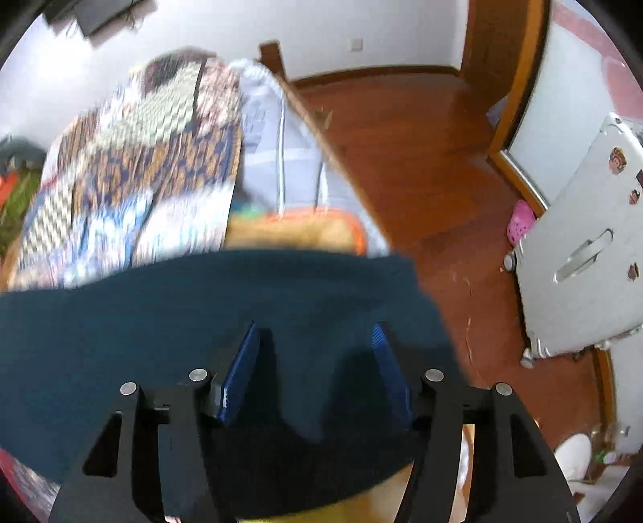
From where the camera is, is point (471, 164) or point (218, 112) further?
point (471, 164)

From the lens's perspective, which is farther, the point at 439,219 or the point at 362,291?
the point at 439,219

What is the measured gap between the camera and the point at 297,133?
0.993 feet

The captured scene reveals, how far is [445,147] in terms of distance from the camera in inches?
37.65

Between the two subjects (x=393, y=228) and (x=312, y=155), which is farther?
(x=393, y=228)

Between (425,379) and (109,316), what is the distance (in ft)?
0.606

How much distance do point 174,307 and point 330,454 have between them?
0.126 metres

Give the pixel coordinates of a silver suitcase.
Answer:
(582, 241)

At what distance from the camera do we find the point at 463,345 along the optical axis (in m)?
0.625

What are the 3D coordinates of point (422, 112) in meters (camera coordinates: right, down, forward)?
(0.604, -0.855, 1.085)

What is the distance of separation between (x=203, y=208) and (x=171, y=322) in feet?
0.425

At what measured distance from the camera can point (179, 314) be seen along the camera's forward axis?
0.441 ft

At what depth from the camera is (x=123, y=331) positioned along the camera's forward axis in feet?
0.395

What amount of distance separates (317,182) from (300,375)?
0.203m

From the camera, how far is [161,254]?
194mm

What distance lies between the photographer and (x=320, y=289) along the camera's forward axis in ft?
0.532

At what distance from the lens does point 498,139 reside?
28.98 inches

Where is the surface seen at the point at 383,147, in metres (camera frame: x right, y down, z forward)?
(0.308, -0.525, 0.974)

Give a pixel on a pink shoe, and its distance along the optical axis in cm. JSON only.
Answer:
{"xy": [522, 221], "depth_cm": 67.0}
